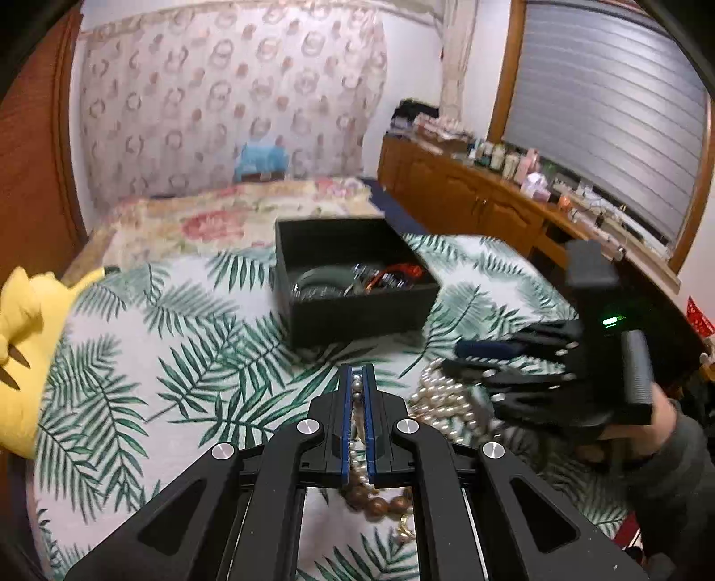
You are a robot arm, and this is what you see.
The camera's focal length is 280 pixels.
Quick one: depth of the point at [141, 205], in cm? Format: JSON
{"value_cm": 95.4}

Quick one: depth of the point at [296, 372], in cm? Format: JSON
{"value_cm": 21.0}

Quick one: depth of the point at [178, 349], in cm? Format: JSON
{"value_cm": 20.3}

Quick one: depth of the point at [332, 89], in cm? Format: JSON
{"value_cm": 155.7}

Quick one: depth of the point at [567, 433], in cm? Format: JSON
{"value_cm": 11.5}

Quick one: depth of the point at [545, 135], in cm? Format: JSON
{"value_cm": 119.8}

